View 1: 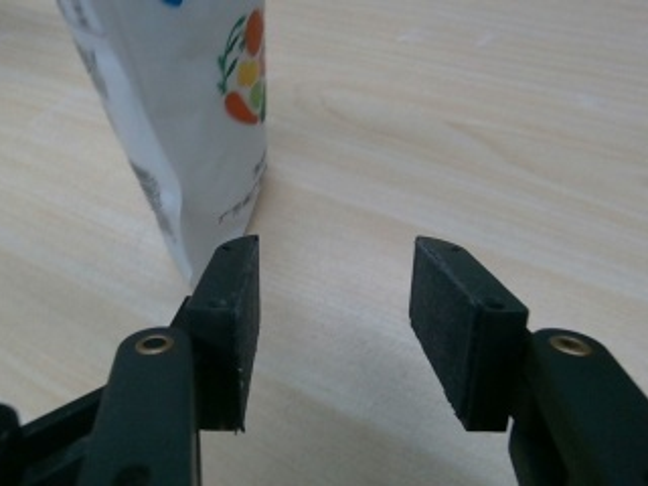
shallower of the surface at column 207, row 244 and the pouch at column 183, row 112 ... The pouch at column 183, row 112
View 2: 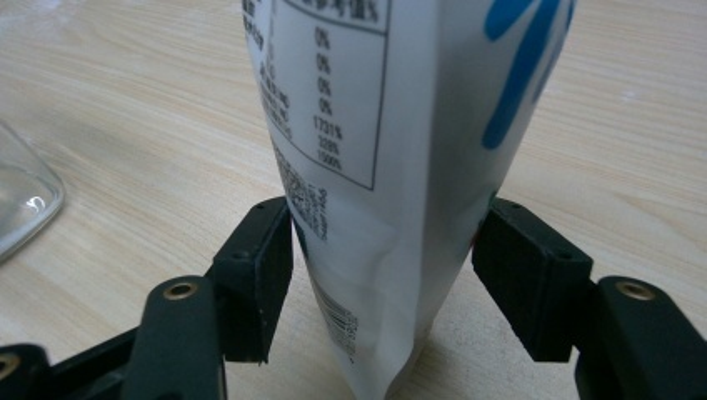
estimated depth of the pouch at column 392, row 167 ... 1.7 in
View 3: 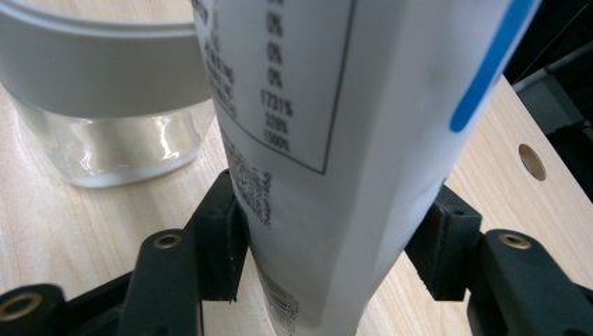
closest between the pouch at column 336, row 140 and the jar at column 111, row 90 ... The pouch
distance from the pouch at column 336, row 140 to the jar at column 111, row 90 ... 2.7 in
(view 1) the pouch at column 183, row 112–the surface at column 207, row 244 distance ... 2.1 in
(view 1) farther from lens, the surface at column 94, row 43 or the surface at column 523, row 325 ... The surface at column 94, row 43
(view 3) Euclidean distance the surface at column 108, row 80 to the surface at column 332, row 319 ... 3.3 in
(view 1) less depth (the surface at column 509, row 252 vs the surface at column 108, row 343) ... The surface at column 108, row 343
